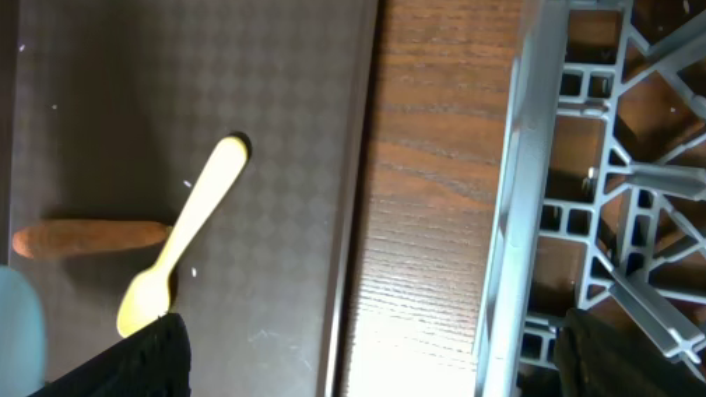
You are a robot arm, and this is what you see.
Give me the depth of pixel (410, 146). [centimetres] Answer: Approximately 25.8 centimetres.
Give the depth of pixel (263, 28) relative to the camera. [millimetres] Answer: 281 millimetres or so.
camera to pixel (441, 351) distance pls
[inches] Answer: I'd estimate 10.3 inches.
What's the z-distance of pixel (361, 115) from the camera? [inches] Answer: Its depth is about 10.4 inches.
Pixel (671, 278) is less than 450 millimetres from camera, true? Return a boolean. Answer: True
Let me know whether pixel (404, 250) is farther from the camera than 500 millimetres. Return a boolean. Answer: False
